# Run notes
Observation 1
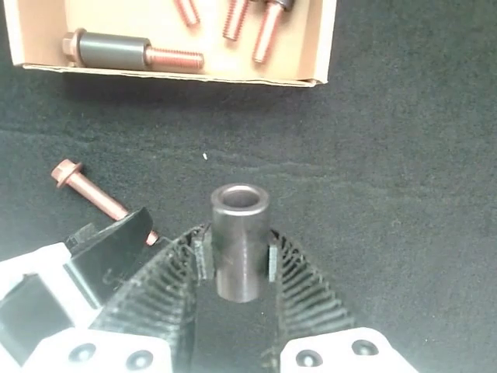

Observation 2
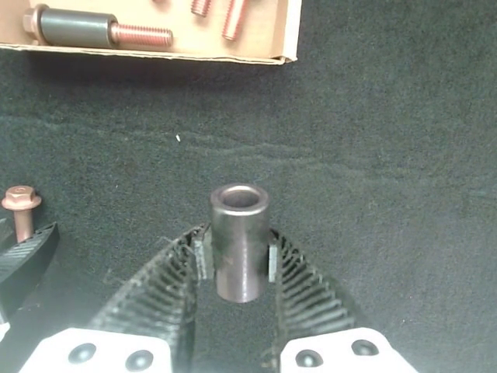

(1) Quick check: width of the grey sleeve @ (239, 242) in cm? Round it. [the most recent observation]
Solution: 2 cm.
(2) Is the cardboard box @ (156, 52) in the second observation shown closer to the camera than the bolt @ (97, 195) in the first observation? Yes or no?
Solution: Yes.
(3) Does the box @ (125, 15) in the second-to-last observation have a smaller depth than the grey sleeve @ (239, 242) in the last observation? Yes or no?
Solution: No.
